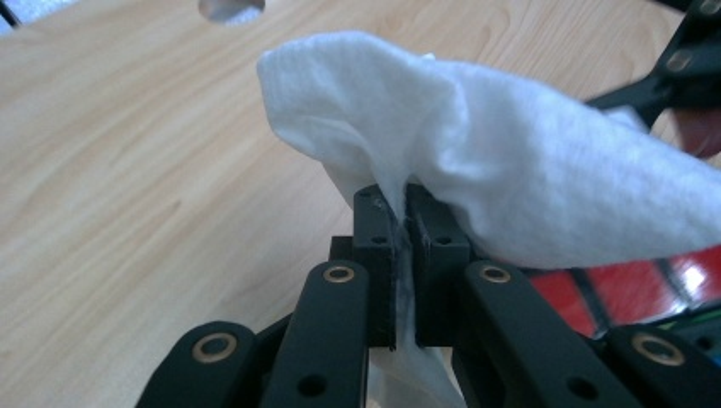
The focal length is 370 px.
Q: dist the point at (233, 283) to the wipe at (512, 170) in mm? A rough figure will do.
A: 140 mm
Q: How far do you reckon the point at (334, 203) is from the point at (568, 147) in mm? A rough figure will do.
A: 139 mm
Q: Taking depth into account, what's the distance between the point at (174, 277) and the point at (50, 340) in mm? A rough figure will do.
A: 54 mm
Q: distance camera the wipe at (512, 170)
Use mm. A rough figure will do.
A: 80 mm
